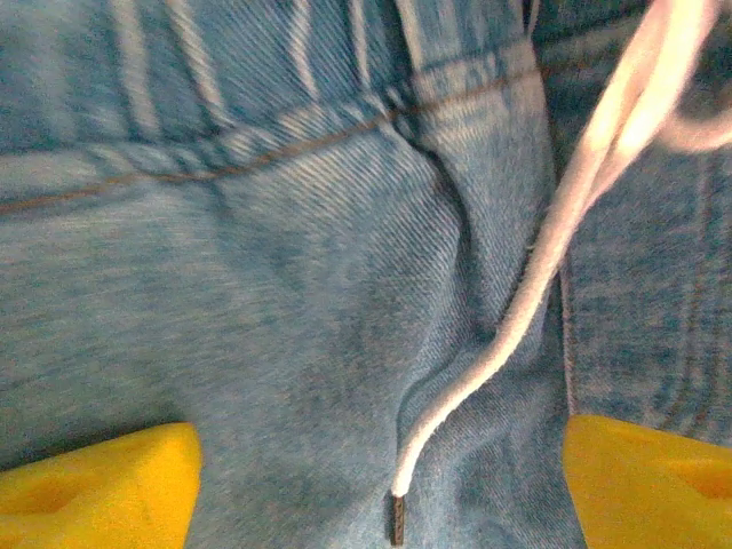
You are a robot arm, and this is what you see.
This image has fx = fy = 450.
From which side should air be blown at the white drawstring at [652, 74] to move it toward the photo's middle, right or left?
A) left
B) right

B)

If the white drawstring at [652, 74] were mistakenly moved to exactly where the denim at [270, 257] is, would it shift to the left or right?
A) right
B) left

B)

